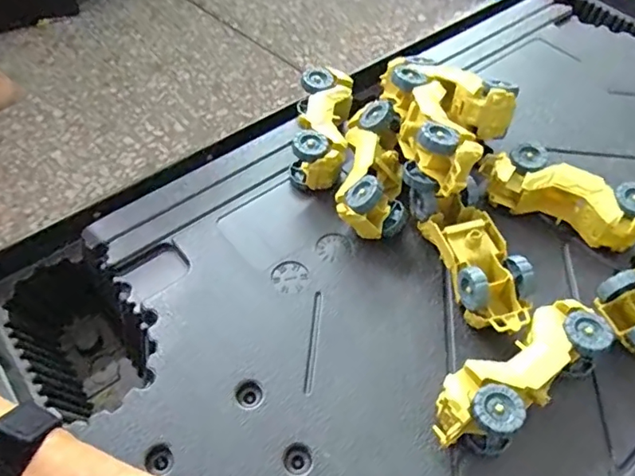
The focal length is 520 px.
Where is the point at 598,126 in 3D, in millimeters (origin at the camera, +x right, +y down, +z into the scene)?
(363, -144, 672)

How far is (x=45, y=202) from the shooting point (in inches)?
30.83

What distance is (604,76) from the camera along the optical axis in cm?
73.9

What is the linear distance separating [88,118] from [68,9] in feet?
1.275

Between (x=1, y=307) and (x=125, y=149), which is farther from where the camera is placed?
(x=125, y=149)

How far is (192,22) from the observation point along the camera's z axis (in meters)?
1.051

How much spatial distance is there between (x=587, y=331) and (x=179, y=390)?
0.357 metres

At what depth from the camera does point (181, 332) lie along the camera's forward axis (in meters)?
0.501

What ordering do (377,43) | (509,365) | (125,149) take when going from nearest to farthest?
(509,365), (125,149), (377,43)

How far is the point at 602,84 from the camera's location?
0.726 metres

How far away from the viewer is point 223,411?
1.500 ft

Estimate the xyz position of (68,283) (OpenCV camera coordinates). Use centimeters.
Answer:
(-28.3, 5.2, 59.4)

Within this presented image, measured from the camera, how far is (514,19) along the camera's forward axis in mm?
813

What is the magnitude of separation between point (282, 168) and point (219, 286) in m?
0.170

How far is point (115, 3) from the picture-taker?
112.7 centimetres

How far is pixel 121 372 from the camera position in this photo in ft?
2.023

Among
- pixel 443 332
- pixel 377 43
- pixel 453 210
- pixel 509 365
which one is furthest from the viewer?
pixel 377 43

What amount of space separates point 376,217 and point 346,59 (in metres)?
0.565

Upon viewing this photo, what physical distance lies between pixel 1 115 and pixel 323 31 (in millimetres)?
605

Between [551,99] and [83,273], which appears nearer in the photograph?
[83,273]

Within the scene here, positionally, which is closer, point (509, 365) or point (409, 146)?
point (509, 365)

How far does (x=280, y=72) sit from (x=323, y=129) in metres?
0.412

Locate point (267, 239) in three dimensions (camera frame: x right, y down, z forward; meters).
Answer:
(-0.054, 0.001, 0.560)
